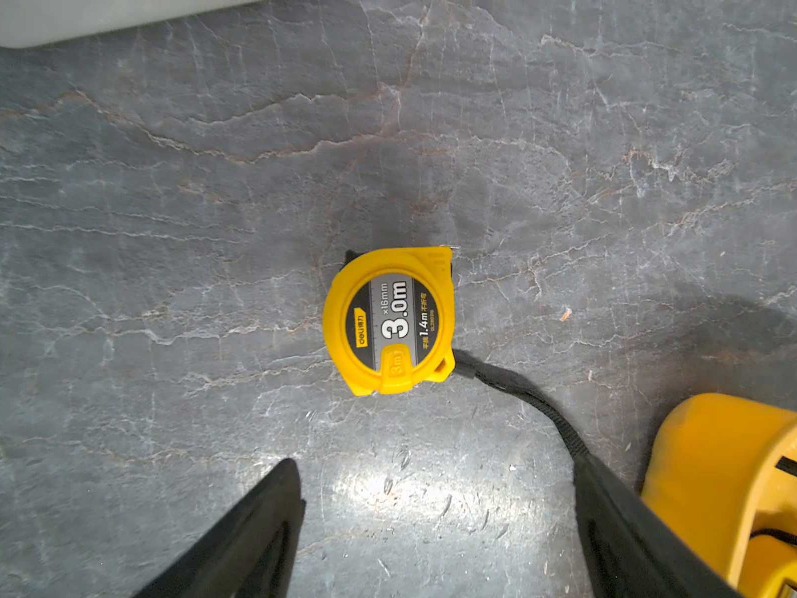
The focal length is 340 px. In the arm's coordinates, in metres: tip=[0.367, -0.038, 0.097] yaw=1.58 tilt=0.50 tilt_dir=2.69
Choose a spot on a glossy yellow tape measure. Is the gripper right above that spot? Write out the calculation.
Glossy yellow tape measure: pixel (391, 300)
Going straight down, the gripper lands at: (396, 388)
Error right in the picture ~ -0.007 m
Error up in the picture ~ 0.045 m
Picture right, in the arm's axes = (cos(yaw), sin(yaw)) = (cos(1.58), sin(1.58)) = (-0.009, 1.000)
Picture up, in the arm's axes = (-sin(yaw), cos(yaw)) = (-1.000, -0.009)
Move = error right * picture right + error up * picture up = -0.007 * (-0.009, 1.000) + 0.045 * (-1.000, -0.009) = (-0.045, -0.007) m
New position = tip + move = (0.367, -0.038) + (-0.045, -0.007) = (0.322, -0.045) m
Length of the move = sqrt((-0.045)**2 + (-0.007)**2) = 0.046 m
Lined up (within 0.02 m)? 0.046 >= 0.02, so no
